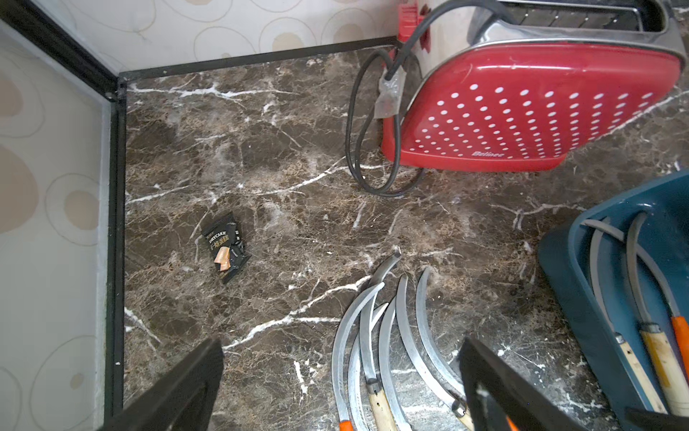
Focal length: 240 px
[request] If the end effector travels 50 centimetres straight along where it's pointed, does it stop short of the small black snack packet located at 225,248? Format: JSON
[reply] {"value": false}
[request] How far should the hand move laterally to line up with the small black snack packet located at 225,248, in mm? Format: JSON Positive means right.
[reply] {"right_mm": -159}
